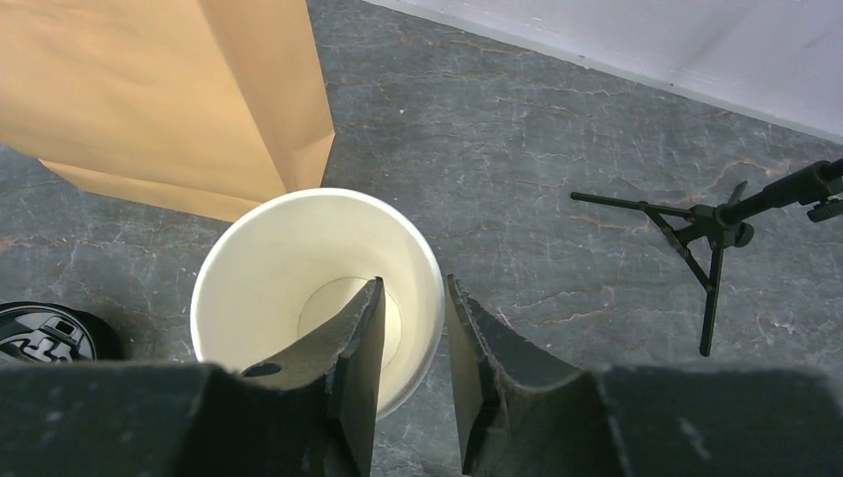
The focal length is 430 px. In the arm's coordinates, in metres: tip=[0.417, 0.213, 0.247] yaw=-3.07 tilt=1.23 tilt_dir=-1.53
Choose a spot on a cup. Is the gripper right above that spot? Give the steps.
Cup: pixel (326, 238)
Where the gripper would land: (410, 303)
Error right in the picture ≈ -0.037 m
Error up in the picture ≈ 0.030 m
Picture right, in the arm's axes = (cos(yaw), sin(yaw)) = (cos(-3.07), sin(-3.07)) = (-0.997, -0.072)
Picture up, in the arm's axes = (-sin(yaw), cos(yaw)) = (0.072, -0.997)
Move = error right × picture right + error up × picture up = -0.037 × (-0.997, -0.072) + 0.030 × (0.072, -0.997) = (0.039, -0.027) m
Goal = tip + move = (0.417, 0.213) + (0.039, -0.027) = (0.456, 0.186) m
Distance to move = √(0.039² + (-0.027)²) = 0.047 m
Lined up (within 0.02 m)? 0.047 ≥ 0.02, so no
